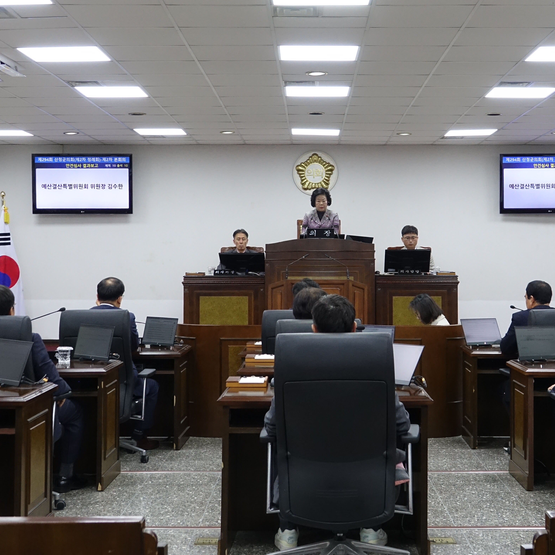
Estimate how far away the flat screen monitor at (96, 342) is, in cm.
724.3
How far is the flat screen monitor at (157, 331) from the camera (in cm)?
839.3
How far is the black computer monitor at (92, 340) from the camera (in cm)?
724.3
